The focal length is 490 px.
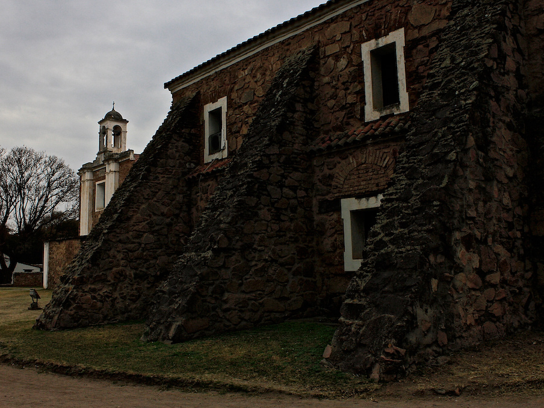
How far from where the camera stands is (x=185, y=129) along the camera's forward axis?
37.7 feet

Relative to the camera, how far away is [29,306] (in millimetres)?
13664

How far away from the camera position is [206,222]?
7821mm

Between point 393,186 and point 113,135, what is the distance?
88.3 ft

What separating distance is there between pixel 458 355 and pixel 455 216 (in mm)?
1370

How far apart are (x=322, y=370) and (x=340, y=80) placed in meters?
5.47

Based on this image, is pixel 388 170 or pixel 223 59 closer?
pixel 388 170

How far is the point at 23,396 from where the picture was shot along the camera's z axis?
4974mm

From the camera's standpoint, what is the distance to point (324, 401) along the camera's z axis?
4.10m

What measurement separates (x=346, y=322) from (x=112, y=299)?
605 cm

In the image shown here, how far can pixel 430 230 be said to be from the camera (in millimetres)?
4832

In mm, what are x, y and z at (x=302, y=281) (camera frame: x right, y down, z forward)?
(515, 1282, 8160)

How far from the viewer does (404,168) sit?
5.56 m

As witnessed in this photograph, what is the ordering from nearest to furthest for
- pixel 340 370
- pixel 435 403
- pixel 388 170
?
pixel 435 403
pixel 340 370
pixel 388 170

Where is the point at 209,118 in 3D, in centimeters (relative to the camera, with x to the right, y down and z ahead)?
(-144, -197, 1152)

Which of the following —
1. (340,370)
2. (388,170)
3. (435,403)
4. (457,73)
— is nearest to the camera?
(435,403)

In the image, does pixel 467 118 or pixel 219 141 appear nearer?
pixel 467 118

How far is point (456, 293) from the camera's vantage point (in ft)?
16.1

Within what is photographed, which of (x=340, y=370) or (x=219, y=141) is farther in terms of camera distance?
(x=219, y=141)

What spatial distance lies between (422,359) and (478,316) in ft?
3.39

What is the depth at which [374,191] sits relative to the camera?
25.3ft

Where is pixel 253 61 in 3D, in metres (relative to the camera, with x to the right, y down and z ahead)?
(-0.40, -3.04, 10.56)

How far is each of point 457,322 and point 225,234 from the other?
3600 mm
